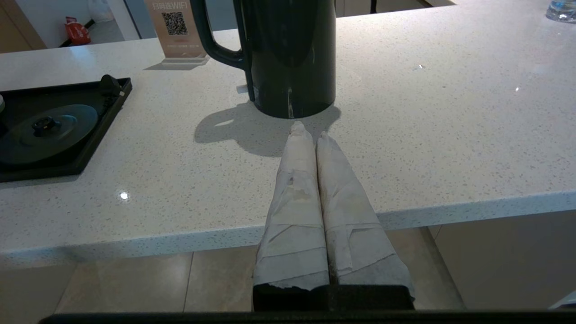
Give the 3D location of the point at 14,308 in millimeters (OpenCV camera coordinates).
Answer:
(-922, 480, 968)

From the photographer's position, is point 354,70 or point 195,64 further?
point 195,64

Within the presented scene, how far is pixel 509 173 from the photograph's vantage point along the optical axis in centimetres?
34.1

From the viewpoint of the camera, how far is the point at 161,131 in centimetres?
44.6

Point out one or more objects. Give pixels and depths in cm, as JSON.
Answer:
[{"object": "beige standing card", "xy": [175, 28], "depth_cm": 57.7}]

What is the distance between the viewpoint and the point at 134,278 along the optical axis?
3.804ft

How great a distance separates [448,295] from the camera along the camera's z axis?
0.99 m

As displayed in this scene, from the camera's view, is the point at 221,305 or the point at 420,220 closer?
the point at 420,220

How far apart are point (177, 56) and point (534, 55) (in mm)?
700

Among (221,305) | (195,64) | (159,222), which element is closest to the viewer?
(159,222)

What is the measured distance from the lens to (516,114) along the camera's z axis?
414mm

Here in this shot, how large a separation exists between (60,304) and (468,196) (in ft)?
4.71

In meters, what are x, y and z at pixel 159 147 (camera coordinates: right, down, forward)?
(-0.188, -0.026, 0.418)

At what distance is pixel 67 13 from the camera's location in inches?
122.77

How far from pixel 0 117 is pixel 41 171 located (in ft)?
0.74

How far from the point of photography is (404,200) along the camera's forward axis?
32.8cm

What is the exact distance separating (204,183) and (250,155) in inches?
2.81

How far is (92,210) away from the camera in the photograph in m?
0.34
